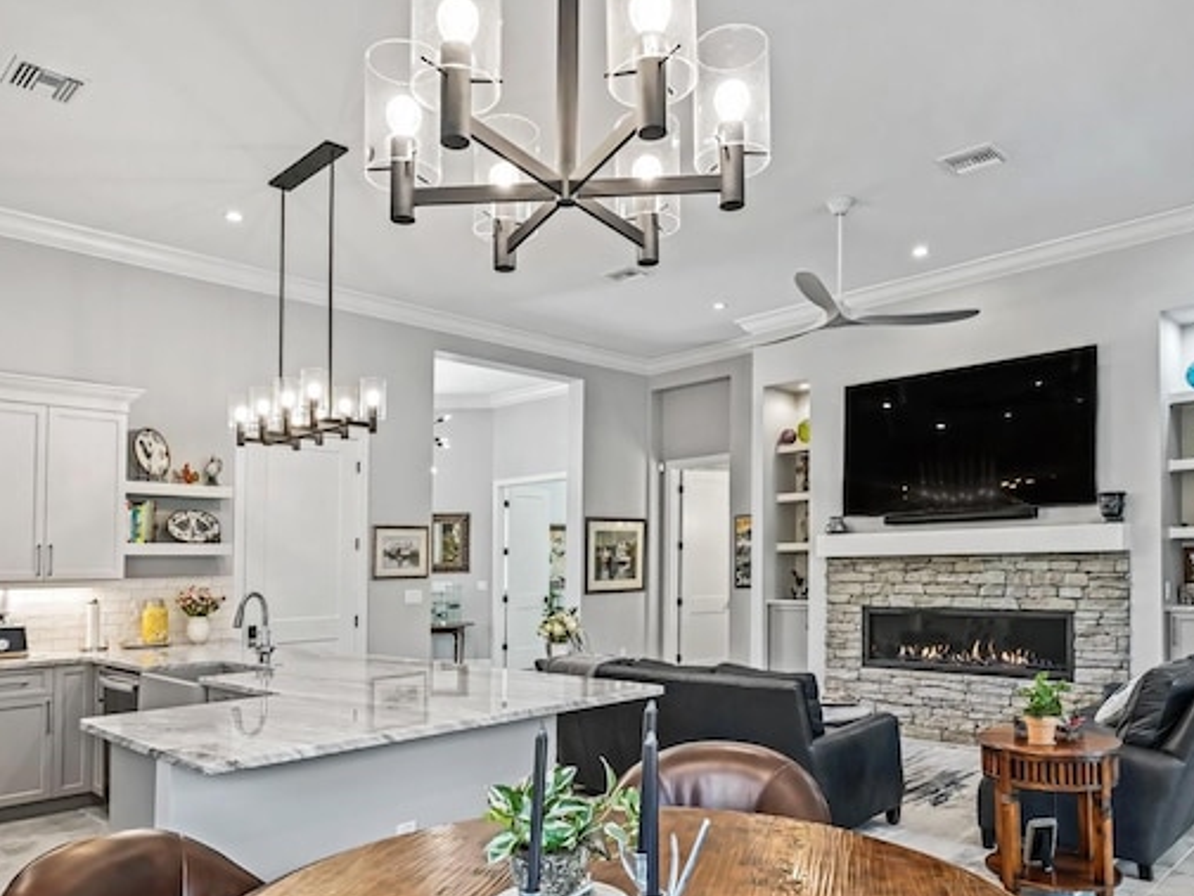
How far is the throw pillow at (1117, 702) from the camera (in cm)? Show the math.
Opposite edges: (1146, 672), (1097, 725)
True size ~ 33.6 cm
Size in the image = sqrt((1146 - 1097)**2 + (725 - 672)**2) = 72 px
Focal length ~ 900 px
Distance from the camera = focal length * true size / size in the image = 900 * 33.6 / 72 = 420.0 cm
